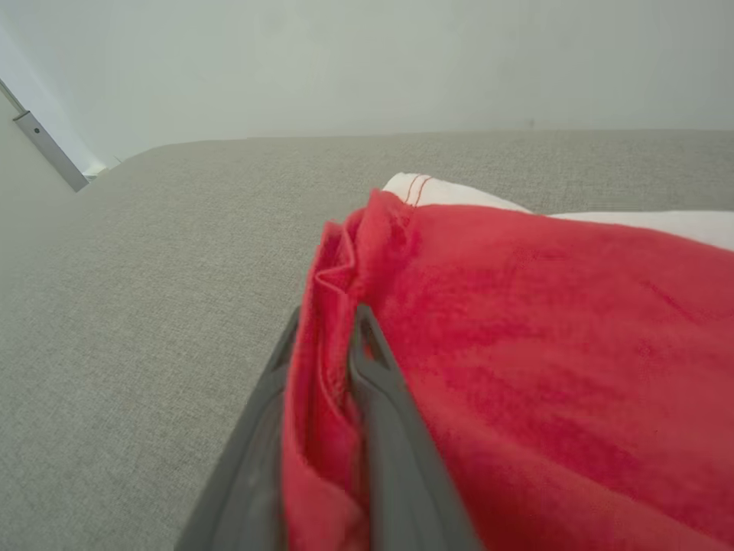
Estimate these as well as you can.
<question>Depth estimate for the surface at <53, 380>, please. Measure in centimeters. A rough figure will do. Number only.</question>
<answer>18</answer>
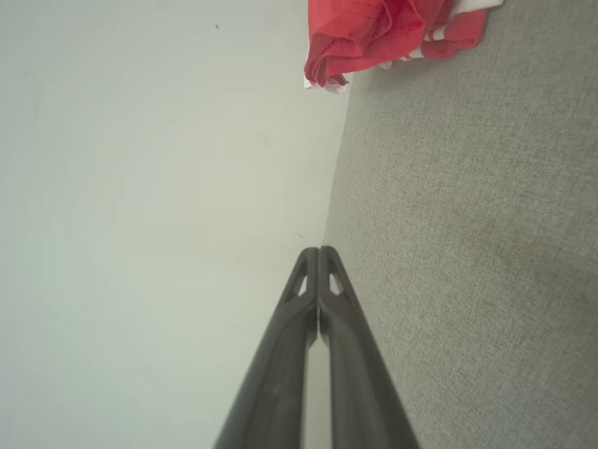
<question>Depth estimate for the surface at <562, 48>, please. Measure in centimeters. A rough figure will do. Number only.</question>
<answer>13</answer>
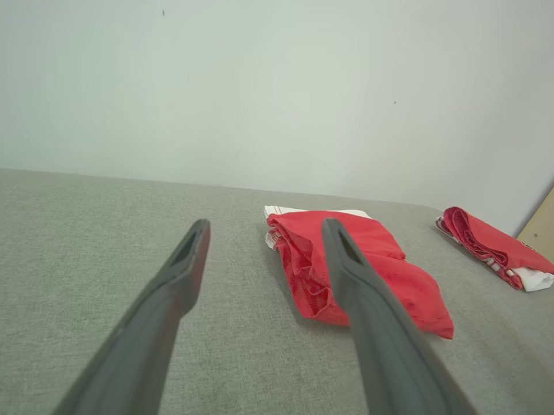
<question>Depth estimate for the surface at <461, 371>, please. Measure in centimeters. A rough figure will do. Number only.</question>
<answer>26</answer>
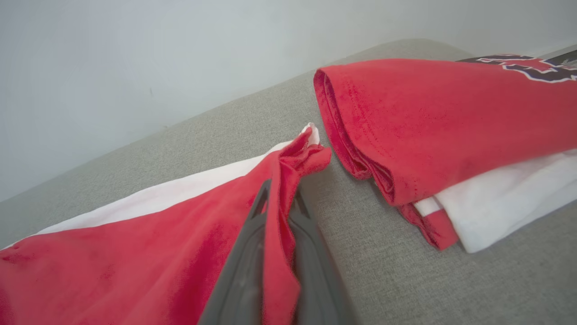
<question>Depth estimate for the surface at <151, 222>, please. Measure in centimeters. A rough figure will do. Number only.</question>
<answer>19</answer>
